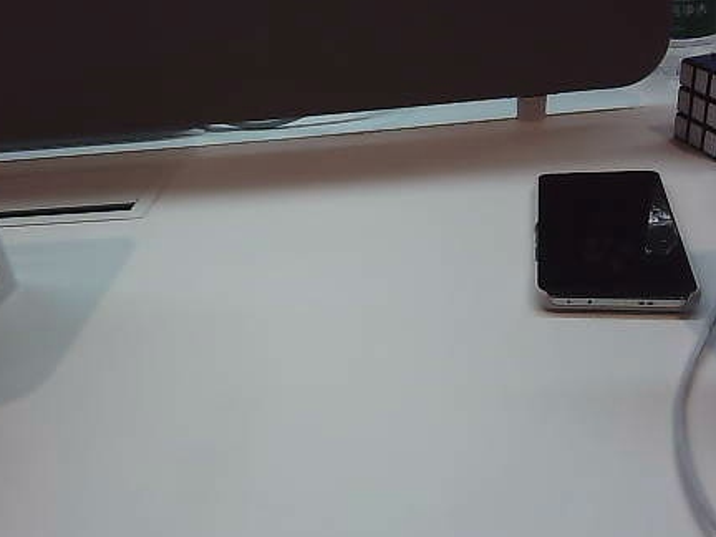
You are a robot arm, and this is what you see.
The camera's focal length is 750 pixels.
**How far does the camera sit from the surface at <633, 393>? Give it in cm. Roughly is fine. Leave out the unit.**
34

**Give the depth of the surface at <209, 154> relative to the camera. Give it in cm. Roughly is fine. Leave out the unit.**
68

**Of the surface at <577, 290> and the surface at <401, 516>, which one is farther from the camera?**
surface at <577, 290>

**Quick check: how far is the surface at <401, 516> from the surface at <633, 393>? Give it in cm. Roughly is fine. Leave out the unit.**
13

**23 cm: is the surface at <159, 244> farther than that from the camera? True or false?**
true

